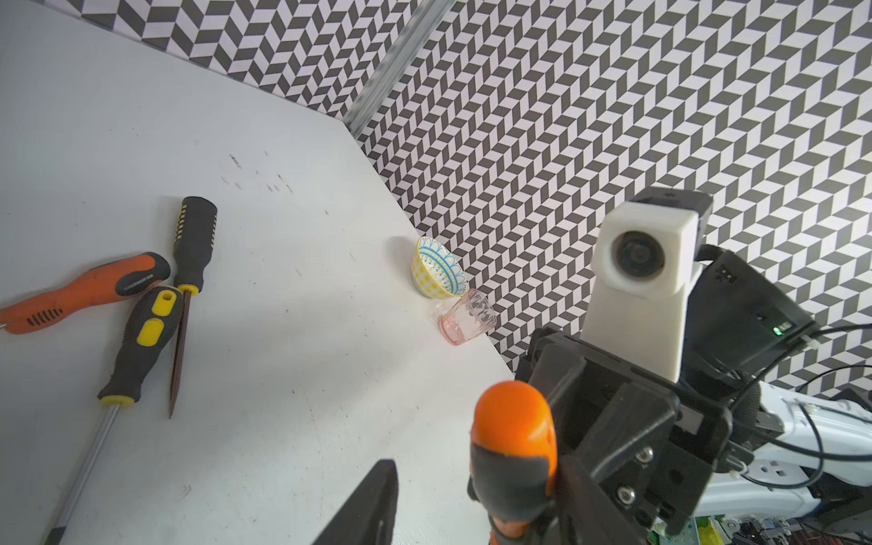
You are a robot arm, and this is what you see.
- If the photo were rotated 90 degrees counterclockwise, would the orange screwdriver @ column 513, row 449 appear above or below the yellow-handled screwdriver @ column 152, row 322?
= above
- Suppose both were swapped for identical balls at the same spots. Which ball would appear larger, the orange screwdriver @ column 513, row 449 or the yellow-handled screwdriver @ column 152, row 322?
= the orange screwdriver
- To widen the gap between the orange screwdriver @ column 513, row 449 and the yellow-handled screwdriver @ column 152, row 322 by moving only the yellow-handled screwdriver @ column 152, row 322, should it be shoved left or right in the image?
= left
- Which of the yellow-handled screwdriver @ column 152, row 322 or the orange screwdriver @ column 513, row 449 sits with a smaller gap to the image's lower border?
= the orange screwdriver
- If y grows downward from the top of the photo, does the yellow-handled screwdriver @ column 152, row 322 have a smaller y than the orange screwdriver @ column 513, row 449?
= yes
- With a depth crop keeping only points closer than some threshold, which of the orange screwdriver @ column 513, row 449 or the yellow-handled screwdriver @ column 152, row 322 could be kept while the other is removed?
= the orange screwdriver
